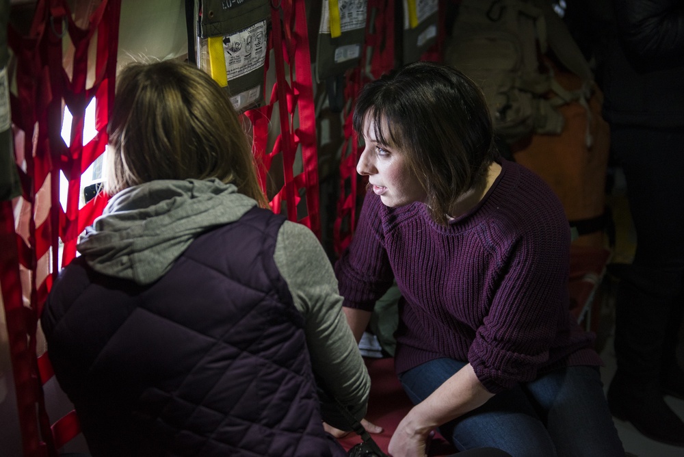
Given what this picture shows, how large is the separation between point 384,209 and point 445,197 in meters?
0.20

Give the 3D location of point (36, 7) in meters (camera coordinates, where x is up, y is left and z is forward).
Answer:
(0.33, 0.46, 0.98)

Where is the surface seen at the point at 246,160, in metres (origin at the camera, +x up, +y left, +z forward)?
(0.10, 0.15, 1.00)

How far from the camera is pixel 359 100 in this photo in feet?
4.22

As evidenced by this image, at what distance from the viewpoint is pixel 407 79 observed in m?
1.22

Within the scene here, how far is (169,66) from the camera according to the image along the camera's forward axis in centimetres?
94

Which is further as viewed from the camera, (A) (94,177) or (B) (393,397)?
(B) (393,397)

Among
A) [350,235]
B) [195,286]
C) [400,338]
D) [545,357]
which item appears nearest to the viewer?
[195,286]

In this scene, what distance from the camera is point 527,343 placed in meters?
1.29

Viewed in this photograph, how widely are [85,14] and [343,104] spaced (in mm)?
943

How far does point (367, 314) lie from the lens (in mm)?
1542

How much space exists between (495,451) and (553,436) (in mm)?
275

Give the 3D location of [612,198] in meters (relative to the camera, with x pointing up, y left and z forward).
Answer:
(0.13, -1.11, 2.68)

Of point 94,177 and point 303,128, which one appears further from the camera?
point 303,128

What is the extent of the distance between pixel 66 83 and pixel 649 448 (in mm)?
1846

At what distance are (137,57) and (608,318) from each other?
216cm

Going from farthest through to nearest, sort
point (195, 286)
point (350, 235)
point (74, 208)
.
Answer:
point (350, 235) → point (74, 208) → point (195, 286)

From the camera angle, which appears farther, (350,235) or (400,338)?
(350,235)

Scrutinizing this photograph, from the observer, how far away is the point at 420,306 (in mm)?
1452

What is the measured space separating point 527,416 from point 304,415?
64cm

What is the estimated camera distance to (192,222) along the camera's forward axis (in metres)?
0.86

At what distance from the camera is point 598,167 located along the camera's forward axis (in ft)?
7.91

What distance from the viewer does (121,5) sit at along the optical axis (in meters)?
1.19
